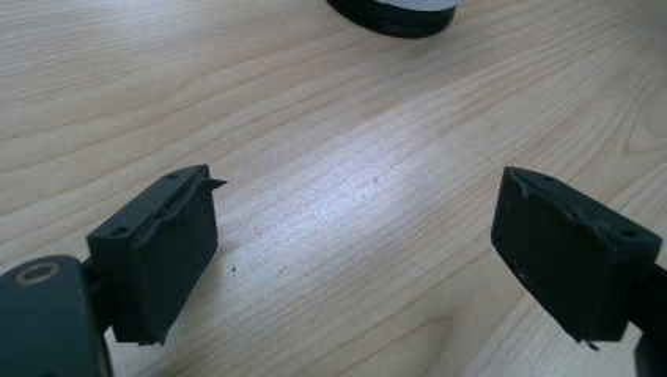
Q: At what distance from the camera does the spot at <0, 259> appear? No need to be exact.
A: about 10 centimetres
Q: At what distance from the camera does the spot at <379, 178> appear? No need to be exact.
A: about 14 centimetres
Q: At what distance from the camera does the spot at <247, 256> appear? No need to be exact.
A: about 11 centimetres
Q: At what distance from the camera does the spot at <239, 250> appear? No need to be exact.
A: about 11 centimetres
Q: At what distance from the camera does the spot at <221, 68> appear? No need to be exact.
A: about 15 centimetres
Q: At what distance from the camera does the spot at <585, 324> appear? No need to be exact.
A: about 7 centimetres
